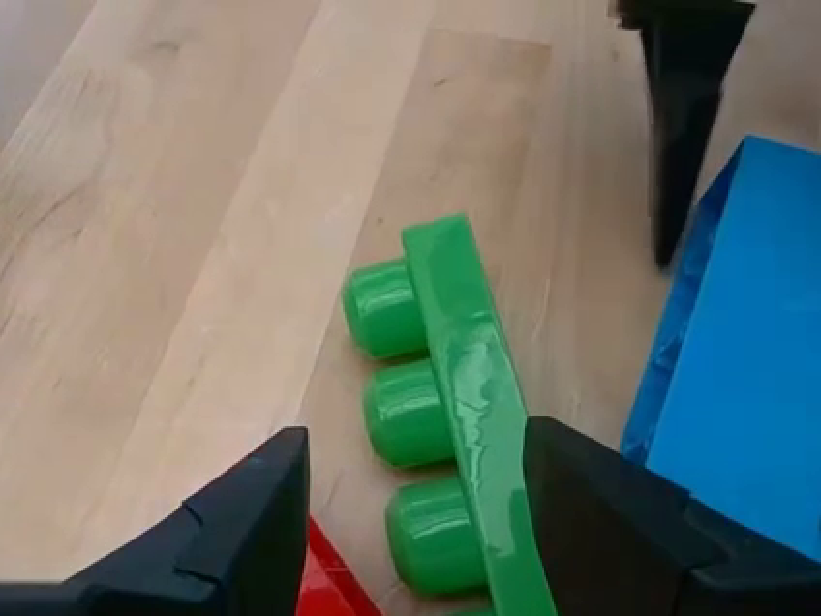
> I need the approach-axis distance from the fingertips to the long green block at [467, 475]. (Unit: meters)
0.026 m
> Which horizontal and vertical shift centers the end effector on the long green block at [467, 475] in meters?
right by 0.017 m / down by 0.018 m
